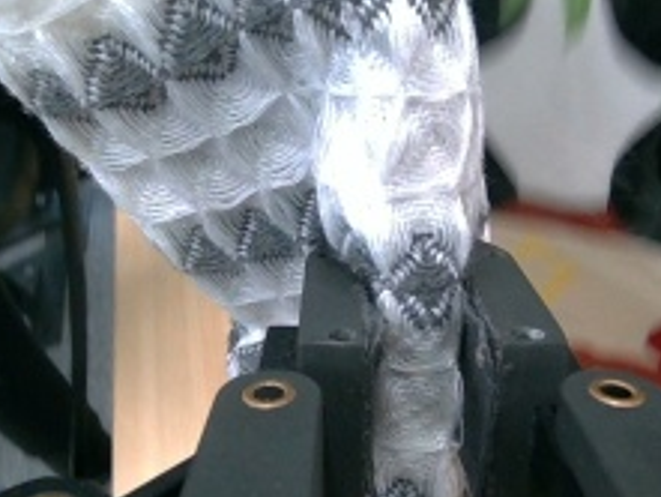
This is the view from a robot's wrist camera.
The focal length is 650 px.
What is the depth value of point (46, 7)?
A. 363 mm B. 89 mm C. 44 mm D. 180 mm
B
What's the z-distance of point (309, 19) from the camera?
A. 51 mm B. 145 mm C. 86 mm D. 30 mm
C
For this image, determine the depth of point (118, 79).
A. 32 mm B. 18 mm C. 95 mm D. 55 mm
C
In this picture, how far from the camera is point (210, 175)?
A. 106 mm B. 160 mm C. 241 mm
A
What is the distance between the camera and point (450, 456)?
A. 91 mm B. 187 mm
A
